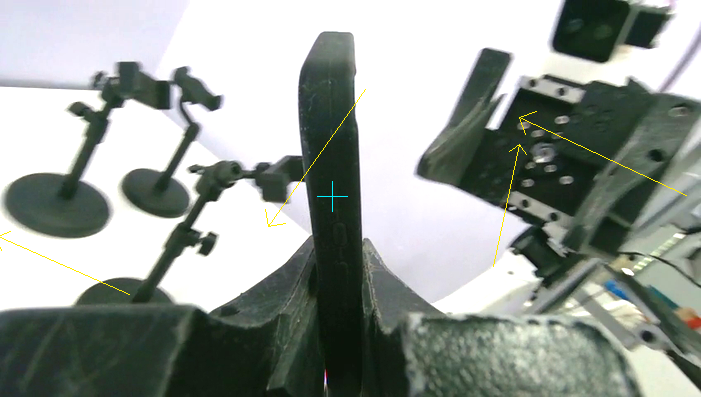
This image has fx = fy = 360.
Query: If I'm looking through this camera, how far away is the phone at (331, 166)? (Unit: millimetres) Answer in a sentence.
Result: That's 77 millimeters.
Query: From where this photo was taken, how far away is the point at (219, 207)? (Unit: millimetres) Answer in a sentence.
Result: It's 699 millimeters away.
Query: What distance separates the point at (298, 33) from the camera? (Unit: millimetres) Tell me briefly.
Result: Close to 772 millimeters.
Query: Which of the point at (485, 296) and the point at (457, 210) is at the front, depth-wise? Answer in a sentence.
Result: The point at (485, 296) is the nearer one.
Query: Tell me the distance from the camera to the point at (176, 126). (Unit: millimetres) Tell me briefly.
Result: Around 881 millimeters.
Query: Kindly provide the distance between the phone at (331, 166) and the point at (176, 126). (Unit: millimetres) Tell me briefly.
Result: Around 931 millimeters, point to point.
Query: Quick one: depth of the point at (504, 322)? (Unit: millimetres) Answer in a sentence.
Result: The point at (504, 322) sits about 33 millimeters away.
